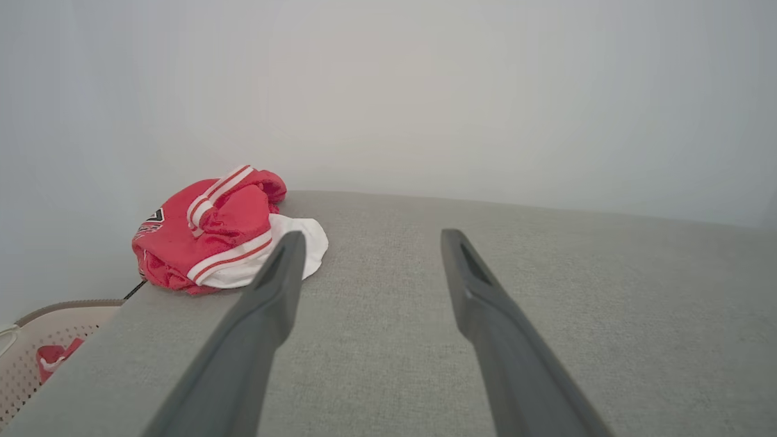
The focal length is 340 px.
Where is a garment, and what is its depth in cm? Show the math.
Location: (204, 242)
Edges: (132, 243), (296, 218)
Size in the image = √((296 - 132)² + (243 - 218)²) = 166 px
True size ≈ 17.0 cm
Distance from the camera = focal length × true size / size in the image = 340 × 17.0 / 166 = 34.8 cm
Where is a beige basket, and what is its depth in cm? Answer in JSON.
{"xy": [44, 327], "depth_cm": 56.0}
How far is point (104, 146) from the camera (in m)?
0.694
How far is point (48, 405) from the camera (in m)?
0.225
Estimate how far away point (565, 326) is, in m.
0.280
